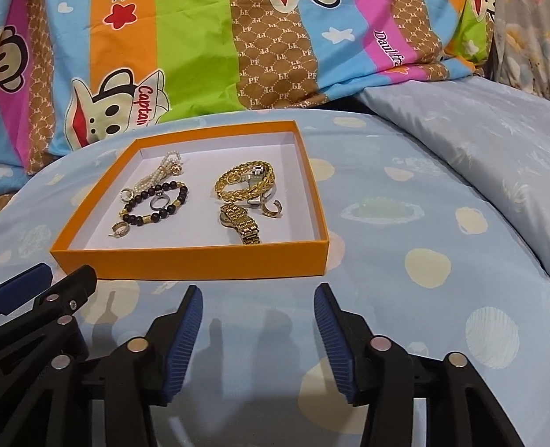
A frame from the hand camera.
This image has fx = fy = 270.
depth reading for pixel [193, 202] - 24.7 cm
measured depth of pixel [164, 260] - 16.3 cm
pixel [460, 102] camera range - 37.2 cm
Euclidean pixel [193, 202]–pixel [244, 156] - 9.5 cm
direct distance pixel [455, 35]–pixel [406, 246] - 84.7 cm
